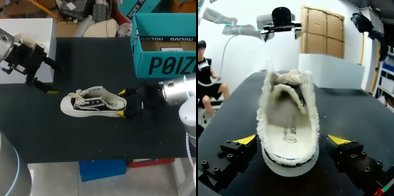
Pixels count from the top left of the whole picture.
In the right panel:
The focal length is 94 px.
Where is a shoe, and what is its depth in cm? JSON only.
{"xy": [289, 124], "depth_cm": 13.9}
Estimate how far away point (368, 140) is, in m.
0.135
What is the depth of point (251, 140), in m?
0.092
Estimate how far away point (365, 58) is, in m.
1.436
